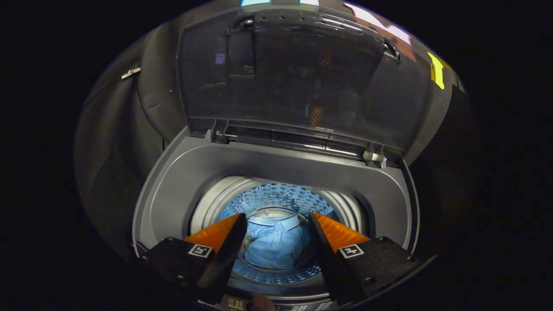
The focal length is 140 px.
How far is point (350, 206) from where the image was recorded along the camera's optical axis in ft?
0.644

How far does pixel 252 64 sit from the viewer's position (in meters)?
0.123

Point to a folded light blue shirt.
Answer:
(275, 244)

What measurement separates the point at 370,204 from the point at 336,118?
0.162m

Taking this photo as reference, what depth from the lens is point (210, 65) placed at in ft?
0.401

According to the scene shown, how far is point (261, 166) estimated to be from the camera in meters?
0.193

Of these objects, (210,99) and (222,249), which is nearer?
(222,249)

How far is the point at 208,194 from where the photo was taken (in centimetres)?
19.4

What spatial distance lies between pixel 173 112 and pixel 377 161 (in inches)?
31.52

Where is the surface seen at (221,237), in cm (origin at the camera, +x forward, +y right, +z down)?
(9.7, -5.0, 7.5)

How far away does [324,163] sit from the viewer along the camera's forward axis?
17.7 cm

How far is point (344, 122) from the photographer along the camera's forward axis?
0.164m

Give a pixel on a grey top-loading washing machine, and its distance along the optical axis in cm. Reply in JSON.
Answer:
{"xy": [185, 172], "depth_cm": 17.2}

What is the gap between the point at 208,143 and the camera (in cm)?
18.5

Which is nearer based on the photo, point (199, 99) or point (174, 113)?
point (199, 99)

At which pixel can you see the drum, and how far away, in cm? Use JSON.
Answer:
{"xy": [276, 196], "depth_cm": 20.0}

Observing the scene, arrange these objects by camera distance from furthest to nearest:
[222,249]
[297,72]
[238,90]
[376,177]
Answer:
[376,177] → [238,90] → [297,72] → [222,249]

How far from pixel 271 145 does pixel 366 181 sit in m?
0.155

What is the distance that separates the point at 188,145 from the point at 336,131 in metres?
0.214

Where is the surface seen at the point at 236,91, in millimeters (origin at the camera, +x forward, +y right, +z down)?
(152, -54, -101)
